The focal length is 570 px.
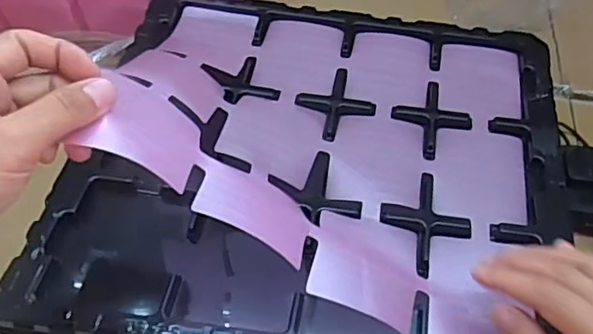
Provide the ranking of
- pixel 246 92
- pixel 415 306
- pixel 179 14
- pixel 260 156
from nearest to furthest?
1. pixel 415 306
2. pixel 260 156
3. pixel 246 92
4. pixel 179 14

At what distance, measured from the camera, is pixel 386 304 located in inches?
13.78

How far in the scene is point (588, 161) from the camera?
49.9 centimetres

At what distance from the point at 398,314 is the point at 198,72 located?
24.8 cm

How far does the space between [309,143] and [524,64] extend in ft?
0.727

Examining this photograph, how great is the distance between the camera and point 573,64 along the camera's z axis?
0.623m

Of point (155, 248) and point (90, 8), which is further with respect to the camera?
point (90, 8)

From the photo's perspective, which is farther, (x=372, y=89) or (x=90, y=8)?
(x=90, y=8)

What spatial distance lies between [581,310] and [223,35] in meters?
0.387

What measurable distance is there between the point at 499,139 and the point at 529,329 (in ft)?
0.649

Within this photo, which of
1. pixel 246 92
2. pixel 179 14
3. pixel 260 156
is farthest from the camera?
pixel 179 14

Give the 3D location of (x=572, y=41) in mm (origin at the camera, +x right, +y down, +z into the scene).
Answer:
(322, -147, 641)

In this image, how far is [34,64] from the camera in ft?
1.043

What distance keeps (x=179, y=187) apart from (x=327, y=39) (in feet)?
0.880

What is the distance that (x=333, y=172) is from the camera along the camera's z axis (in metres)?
0.435

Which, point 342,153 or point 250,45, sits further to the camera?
point 250,45

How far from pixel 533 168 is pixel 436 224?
102mm

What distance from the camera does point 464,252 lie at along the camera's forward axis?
0.396 meters

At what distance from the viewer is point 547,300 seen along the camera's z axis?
11.51 inches

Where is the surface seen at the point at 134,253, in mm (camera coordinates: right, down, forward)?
(-133, 72, 487)

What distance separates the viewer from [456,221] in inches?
16.07

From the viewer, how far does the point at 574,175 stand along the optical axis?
0.492 m

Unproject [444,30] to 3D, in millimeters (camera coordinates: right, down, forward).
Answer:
(140, -129, 531)
